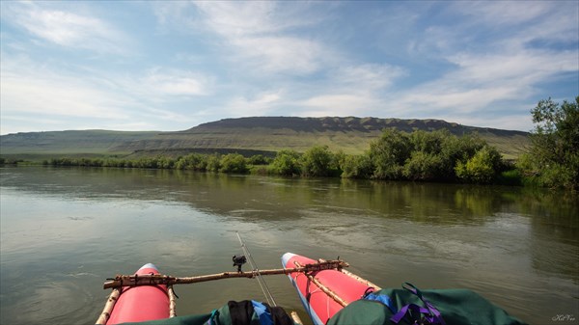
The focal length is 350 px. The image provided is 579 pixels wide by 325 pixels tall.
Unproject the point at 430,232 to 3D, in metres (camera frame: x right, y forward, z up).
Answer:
(6.57, 16.14, -3.27)

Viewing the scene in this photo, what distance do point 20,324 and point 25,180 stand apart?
146ft

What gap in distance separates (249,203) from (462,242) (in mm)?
15204

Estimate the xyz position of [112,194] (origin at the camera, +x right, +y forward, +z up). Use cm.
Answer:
(-1541, 3022, -277)

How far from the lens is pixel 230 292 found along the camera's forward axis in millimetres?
8773

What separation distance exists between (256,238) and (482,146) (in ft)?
167

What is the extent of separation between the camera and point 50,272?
10.4 meters

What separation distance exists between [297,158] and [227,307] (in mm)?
72426

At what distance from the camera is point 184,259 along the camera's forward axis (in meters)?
11.6

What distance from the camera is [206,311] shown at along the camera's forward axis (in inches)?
306

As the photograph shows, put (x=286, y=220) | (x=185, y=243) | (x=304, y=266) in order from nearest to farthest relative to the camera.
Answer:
(x=304, y=266) → (x=185, y=243) → (x=286, y=220)

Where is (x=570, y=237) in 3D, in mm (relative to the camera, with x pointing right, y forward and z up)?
(12471, 15398, -3337)

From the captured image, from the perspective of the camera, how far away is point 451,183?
5119cm

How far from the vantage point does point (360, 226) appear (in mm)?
17625

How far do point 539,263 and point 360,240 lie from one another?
6134mm

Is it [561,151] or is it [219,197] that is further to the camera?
[561,151]

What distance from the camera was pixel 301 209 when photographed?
23.2 meters

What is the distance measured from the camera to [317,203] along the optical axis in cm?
2630

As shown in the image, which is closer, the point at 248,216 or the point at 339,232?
the point at 339,232

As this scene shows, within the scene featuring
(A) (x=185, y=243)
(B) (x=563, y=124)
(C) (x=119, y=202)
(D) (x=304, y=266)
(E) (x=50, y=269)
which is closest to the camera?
(D) (x=304, y=266)

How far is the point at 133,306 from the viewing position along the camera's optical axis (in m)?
5.79

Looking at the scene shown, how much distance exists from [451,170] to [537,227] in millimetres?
37688

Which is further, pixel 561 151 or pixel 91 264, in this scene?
pixel 561 151
